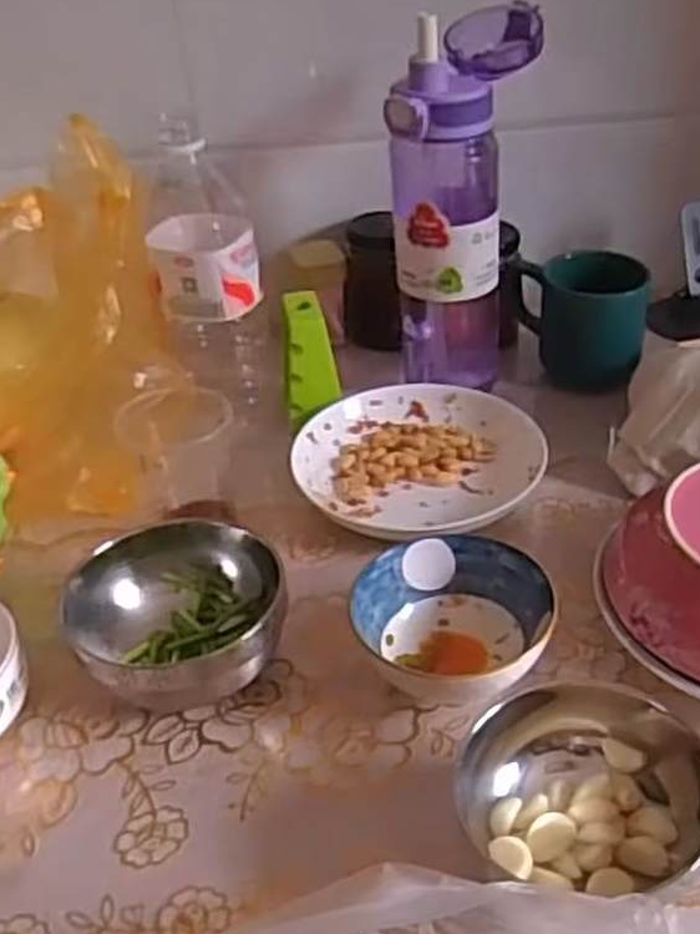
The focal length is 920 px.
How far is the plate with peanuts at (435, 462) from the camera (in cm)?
66.6
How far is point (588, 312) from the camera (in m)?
0.72
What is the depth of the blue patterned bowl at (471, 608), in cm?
52.5
